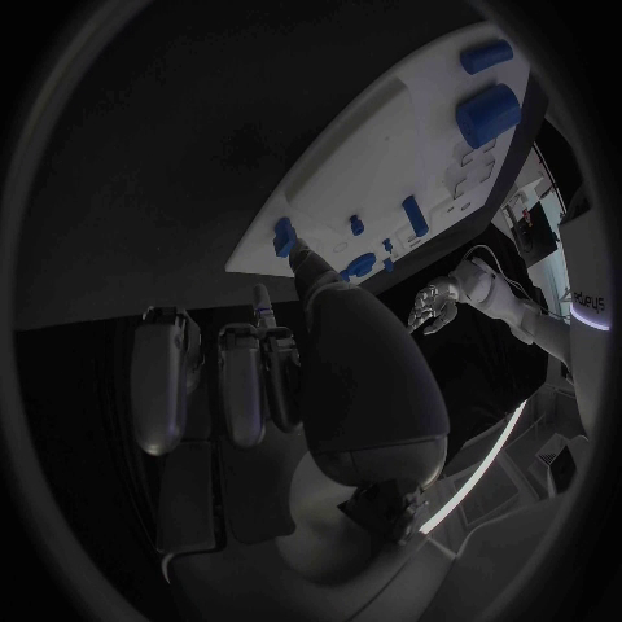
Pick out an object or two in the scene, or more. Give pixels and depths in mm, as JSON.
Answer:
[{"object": "board", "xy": [377, 144], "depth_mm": 99}]

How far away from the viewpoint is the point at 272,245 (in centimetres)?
19.6

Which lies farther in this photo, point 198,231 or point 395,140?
point 198,231

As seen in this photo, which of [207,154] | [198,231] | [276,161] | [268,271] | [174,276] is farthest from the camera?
[268,271]

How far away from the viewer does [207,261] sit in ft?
0.586

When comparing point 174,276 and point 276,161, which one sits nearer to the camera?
point 276,161

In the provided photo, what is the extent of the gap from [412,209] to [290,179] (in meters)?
0.136

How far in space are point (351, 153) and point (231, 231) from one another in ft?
0.403

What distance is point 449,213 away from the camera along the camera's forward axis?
23.5 cm

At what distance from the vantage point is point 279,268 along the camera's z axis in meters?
0.251

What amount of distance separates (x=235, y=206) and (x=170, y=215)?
0.056m

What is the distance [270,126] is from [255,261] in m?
0.136

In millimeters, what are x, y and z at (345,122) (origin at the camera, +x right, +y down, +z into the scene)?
(26, -101, 90)

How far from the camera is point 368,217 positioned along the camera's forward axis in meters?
0.181

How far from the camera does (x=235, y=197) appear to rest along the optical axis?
12.6 cm

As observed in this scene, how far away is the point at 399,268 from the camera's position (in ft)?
1.719

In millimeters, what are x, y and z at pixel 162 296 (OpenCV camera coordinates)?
(-192, -15, 187)

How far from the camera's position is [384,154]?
10.8 centimetres
